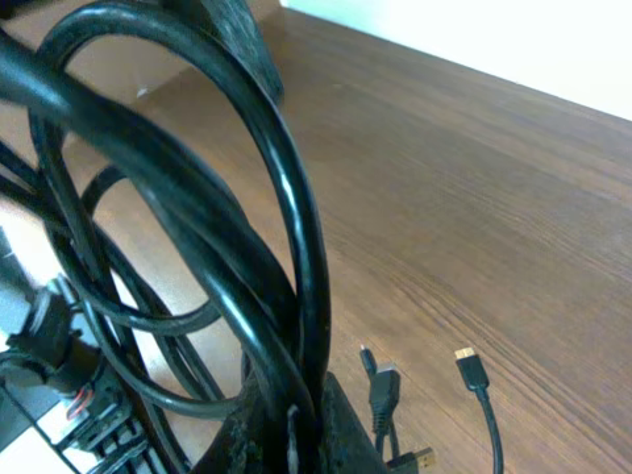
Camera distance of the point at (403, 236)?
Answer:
Depth: 577 mm.
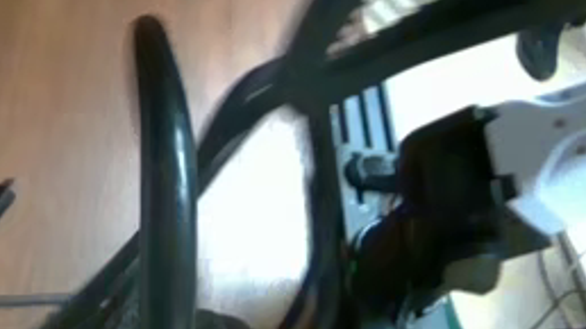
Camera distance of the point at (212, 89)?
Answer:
Depth: 596 mm.
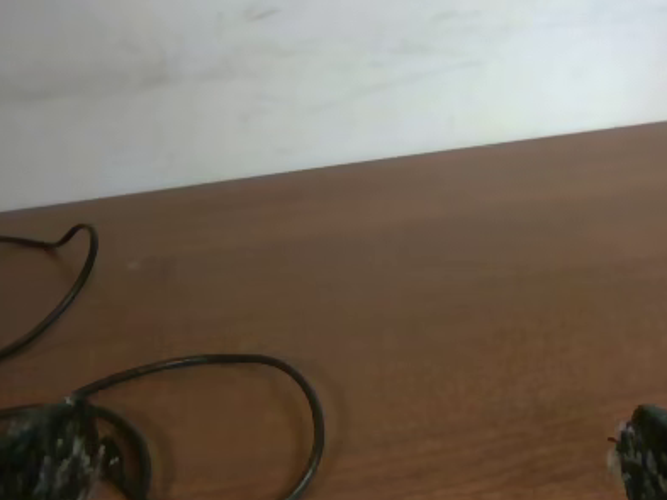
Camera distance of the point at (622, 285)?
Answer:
Depth: 373 mm.
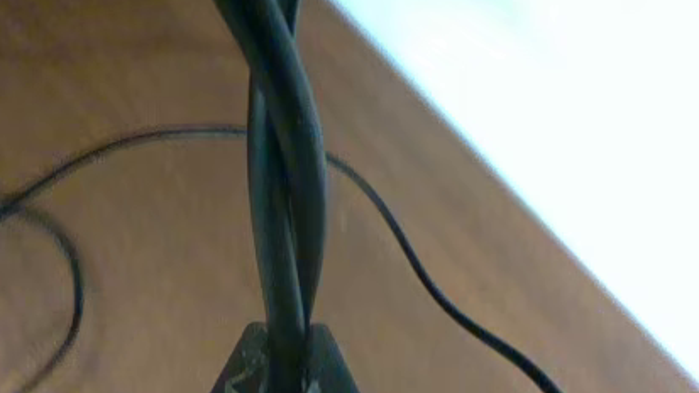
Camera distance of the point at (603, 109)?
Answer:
Depth: 455 mm.
